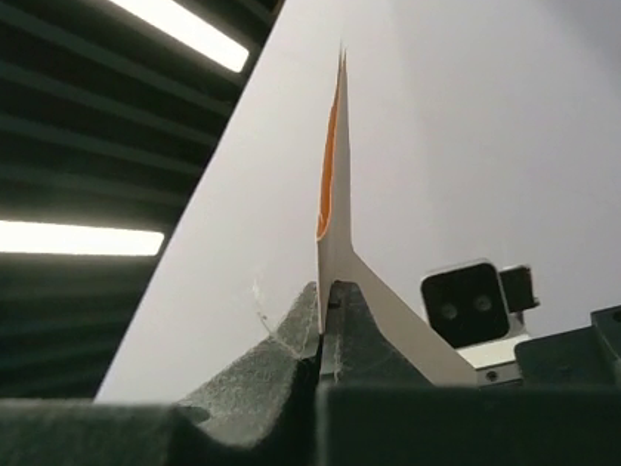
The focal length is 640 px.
pixel (493, 139) camera range (cm)	70.9
pixel (145, 148) camera range (cm)	256.3
pixel (286, 196) camera range (cm)	81.2
pixel (172, 369) camera range (cm)	87.1
pixel (501, 206) camera range (cm)	70.3
pixel (407, 98) camera range (cm)	75.0
